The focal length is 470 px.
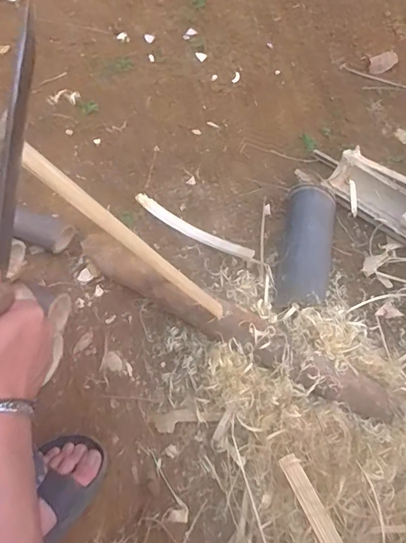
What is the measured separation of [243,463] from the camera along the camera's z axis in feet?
2.261

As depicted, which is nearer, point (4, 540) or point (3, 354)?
point (4, 540)

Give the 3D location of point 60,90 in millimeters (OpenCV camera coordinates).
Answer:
(-334, -426, 1085)

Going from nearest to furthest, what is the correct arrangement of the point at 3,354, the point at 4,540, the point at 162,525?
the point at 4,540, the point at 3,354, the point at 162,525

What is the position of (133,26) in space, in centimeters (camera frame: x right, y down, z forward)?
(-18.6, -65.5, 119.4)

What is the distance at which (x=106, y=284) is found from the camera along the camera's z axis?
845 mm

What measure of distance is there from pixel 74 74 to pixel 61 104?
11.5 centimetres

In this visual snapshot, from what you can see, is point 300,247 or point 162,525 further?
point 300,247

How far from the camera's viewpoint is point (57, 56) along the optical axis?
1143 millimetres

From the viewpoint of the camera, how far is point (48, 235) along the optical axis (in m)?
0.834

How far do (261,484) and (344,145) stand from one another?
67.5cm

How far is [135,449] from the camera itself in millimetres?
720

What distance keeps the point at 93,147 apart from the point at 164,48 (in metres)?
0.359

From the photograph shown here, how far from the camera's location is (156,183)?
95.1 cm

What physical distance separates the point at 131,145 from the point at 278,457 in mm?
672

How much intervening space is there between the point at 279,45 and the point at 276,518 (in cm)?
102.1

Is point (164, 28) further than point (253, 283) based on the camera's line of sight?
Yes

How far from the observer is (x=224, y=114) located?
1.032 meters

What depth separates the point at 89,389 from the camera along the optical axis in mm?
764

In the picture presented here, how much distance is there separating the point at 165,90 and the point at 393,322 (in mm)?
724

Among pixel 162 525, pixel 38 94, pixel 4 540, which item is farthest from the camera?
pixel 38 94

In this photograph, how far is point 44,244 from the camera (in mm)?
833

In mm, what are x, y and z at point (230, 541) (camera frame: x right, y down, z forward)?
(40, 346, 659)
